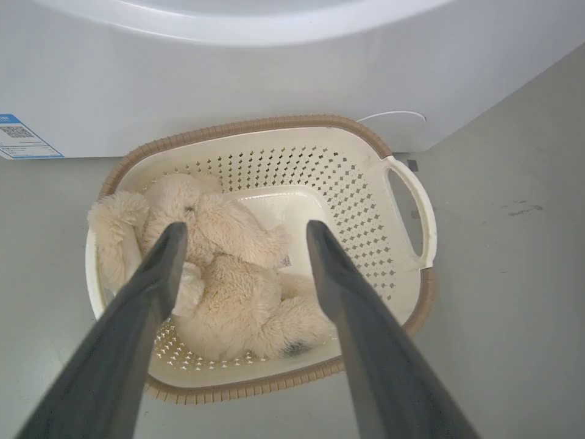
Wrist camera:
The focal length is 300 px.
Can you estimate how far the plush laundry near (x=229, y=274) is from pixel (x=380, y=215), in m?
That's roughly 0.18 meters.
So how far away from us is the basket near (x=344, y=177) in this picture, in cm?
It's about 39 centimeters away.
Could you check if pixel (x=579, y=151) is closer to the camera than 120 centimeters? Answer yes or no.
Yes.
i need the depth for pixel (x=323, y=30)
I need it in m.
0.23 meters.
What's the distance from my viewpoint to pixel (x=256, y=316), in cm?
Close to 29 centimeters.
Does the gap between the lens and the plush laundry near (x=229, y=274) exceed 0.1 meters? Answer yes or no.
Yes.
